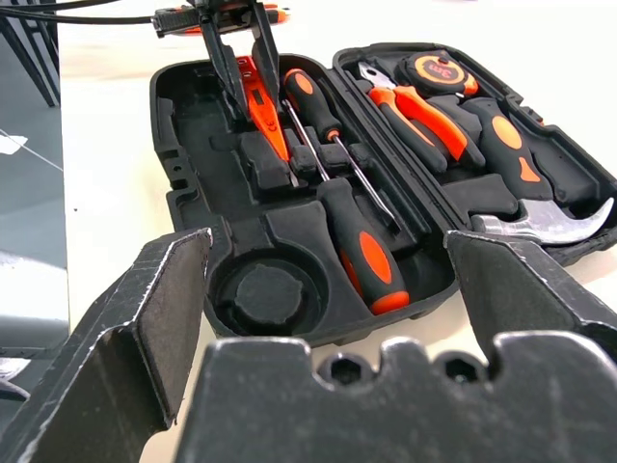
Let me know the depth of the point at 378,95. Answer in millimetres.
291 mm
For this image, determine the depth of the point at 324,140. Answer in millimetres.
269 mm
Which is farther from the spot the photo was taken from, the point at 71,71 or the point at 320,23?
the point at 320,23
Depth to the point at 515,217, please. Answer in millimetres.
234 mm
